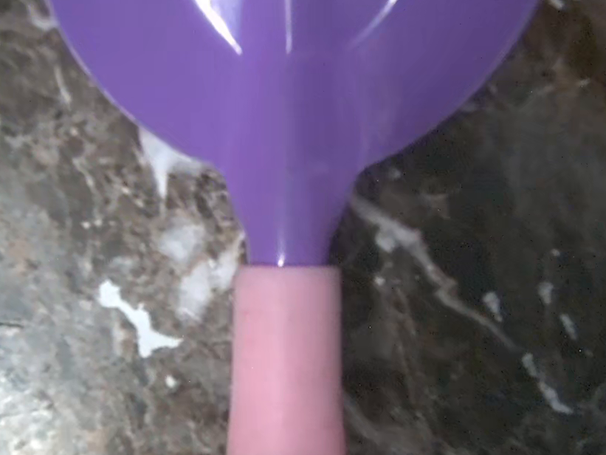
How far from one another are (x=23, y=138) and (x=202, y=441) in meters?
0.066

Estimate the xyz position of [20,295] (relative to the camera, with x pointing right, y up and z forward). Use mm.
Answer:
(-55, -12, 93)

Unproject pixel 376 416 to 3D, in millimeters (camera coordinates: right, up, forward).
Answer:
(16, -39, 105)

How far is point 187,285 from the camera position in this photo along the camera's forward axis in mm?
99

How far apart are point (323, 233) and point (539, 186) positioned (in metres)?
0.063

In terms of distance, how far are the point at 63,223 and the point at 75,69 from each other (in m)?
0.028

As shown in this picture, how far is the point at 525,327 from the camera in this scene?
113 mm

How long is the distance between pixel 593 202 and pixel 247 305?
87 millimetres

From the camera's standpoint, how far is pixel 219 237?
0.331 feet

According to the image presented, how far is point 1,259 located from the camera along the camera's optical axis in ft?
0.305

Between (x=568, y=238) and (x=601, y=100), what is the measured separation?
1.17 inches

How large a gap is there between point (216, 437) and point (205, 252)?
0.118 ft

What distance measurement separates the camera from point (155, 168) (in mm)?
99

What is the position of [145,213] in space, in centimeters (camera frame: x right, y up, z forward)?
(-3.2, 0.2, 9.9)

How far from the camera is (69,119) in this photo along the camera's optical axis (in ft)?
0.318

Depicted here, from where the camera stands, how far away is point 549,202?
116 millimetres

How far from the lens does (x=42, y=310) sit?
3.69 inches

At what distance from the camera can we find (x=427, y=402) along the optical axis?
10.7cm
